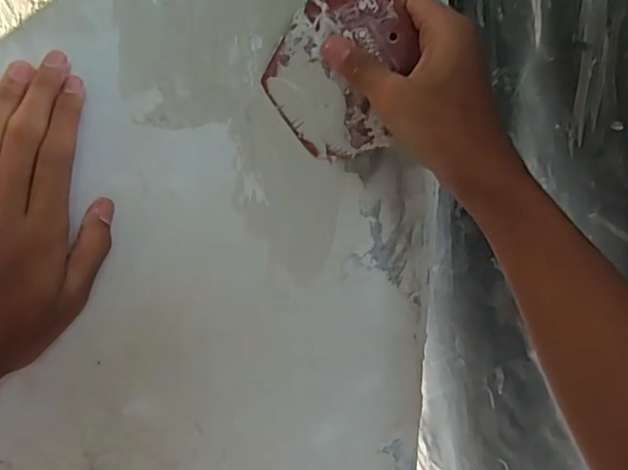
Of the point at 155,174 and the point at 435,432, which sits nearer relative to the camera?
the point at 155,174

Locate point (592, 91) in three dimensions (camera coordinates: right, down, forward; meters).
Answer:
(0.159, -0.082, 0.316)

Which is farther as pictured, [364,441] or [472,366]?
[472,366]

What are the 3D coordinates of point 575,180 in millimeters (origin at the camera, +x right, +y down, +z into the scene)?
(162, -33, 339)

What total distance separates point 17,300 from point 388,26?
0.259m

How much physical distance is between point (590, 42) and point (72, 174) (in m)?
0.300

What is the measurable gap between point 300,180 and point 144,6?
0.138 metres

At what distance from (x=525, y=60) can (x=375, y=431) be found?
287 mm

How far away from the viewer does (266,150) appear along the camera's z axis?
34.2 centimetres

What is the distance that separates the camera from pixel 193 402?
0.336m

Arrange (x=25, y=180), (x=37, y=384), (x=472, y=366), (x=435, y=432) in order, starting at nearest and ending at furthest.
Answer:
1. (x=25, y=180)
2. (x=37, y=384)
3. (x=472, y=366)
4. (x=435, y=432)

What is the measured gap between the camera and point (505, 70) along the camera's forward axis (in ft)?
1.269

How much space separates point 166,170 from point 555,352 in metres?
0.238

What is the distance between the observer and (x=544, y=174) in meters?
0.366

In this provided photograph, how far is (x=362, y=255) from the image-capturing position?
38.1cm

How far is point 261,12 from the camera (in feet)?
1.096

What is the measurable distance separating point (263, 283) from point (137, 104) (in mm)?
136

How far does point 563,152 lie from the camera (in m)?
0.344

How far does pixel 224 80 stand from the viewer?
0.328 m

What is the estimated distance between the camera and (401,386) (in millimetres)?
407

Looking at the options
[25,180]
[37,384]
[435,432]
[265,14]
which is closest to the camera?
[25,180]

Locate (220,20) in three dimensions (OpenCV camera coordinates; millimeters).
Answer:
(-57, -130, 324)

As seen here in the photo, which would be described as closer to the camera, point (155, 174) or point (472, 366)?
point (155, 174)
